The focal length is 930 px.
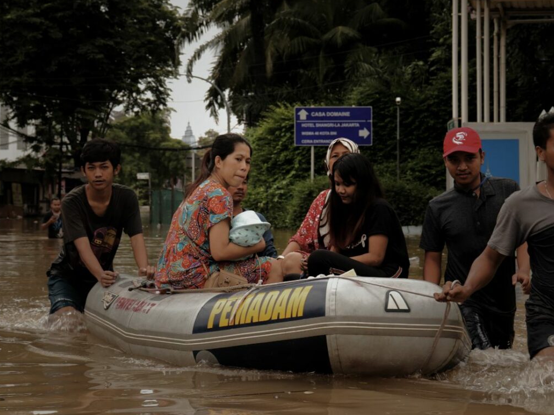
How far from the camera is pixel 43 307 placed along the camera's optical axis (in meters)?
9.91

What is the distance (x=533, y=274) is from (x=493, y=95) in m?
17.8

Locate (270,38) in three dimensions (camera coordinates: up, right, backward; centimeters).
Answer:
(650, -23, -3577)

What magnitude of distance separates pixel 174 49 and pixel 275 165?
11845mm

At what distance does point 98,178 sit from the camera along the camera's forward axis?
7180 mm

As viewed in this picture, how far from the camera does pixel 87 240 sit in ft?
24.1

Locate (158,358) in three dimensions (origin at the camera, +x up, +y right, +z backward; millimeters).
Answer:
(-1018, -793, -6306)

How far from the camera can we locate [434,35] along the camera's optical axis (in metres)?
32.4

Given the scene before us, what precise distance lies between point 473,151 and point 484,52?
1332 centimetres

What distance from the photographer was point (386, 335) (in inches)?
210

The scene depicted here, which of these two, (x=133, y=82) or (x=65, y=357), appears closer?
(x=65, y=357)

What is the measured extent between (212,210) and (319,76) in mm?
30869

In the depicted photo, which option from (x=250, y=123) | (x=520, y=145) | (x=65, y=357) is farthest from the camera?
(x=250, y=123)

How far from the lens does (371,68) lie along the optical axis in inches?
1374

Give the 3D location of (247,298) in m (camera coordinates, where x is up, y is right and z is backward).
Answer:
(-0.56, -0.18, -5.76)

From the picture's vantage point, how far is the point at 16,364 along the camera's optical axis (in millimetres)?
6381

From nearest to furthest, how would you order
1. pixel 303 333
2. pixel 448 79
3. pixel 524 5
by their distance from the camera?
pixel 303 333
pixel 524 5
pixel 448 79

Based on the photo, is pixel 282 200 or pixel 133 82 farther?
pixel 133 82

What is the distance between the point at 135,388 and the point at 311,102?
104 ft

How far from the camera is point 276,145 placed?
32.0 metres

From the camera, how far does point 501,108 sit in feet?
67.5

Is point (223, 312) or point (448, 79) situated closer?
point (223, 312)

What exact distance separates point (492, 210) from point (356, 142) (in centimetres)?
2184
